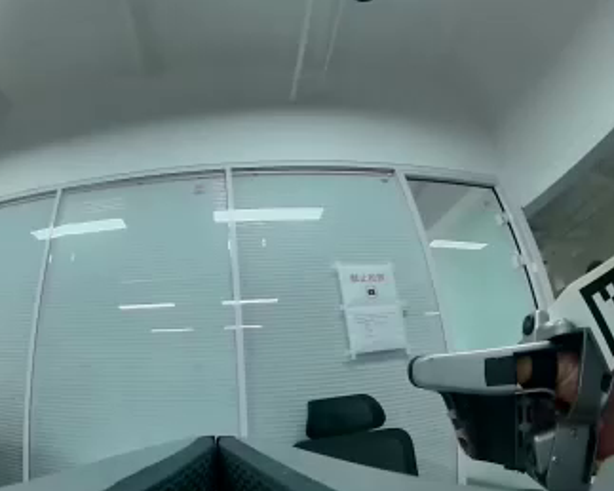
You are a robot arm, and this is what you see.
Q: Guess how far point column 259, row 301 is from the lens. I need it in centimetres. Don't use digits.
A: one hundred forty-five centimetres
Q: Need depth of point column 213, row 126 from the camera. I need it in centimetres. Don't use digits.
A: one hundred ninety-seven centimetres
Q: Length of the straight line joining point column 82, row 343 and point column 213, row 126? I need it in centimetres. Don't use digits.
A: one hundred sixty-nine centimetres
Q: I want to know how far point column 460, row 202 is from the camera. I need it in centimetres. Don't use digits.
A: two hundred twenty-one centimetres
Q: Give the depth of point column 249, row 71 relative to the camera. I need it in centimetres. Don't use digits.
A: two hundred twenty-eight centimetres
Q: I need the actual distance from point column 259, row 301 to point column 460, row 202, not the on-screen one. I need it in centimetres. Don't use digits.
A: one hundred seventy centimetres
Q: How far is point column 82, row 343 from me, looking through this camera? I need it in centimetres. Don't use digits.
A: one hundred eleven centimetres
